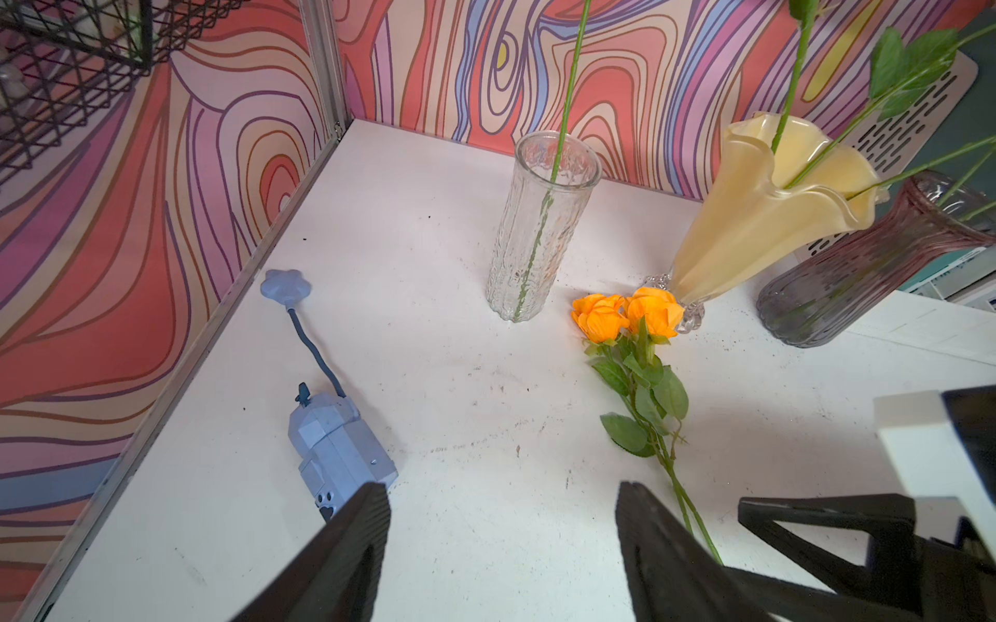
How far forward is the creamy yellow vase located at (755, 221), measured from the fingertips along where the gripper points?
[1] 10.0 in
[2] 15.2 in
[1]
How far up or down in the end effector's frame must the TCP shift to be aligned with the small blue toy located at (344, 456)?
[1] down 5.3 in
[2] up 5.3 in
[1]
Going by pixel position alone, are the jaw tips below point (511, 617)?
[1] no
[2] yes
[1]
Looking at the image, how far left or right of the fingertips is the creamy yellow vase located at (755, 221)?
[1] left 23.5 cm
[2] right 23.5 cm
[2]
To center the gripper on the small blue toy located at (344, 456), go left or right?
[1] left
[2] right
[1]
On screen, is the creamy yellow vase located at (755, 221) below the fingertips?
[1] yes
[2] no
[2]
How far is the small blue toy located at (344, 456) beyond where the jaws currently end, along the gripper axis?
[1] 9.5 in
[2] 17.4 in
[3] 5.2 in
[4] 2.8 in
[3]
